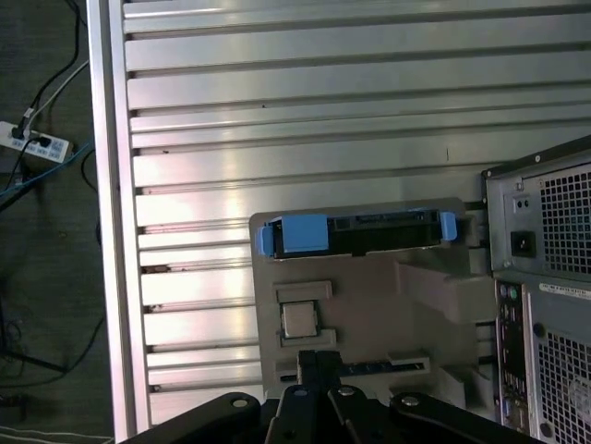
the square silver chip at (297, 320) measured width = 0.03m
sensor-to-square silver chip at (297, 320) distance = 0.35m
